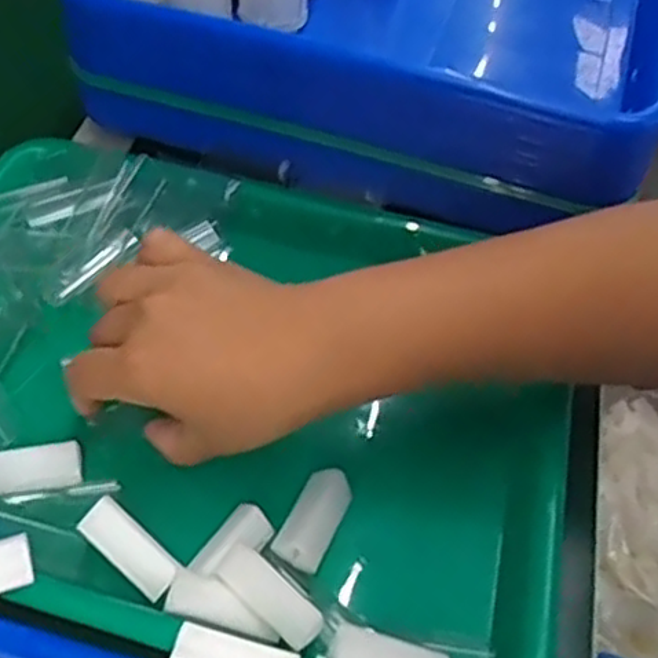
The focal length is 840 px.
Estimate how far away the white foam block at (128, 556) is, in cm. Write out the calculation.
Edges: (90, 509), (169, 588)
True span ≈ 4.6 cm
Apparent span = sqrt((169 - 90)^2 + (588 - 509)^2) = 112 px
Distance from the camera = focal length * true span / apparent span = 840 * 4.6 / 112 = 34.5 cm
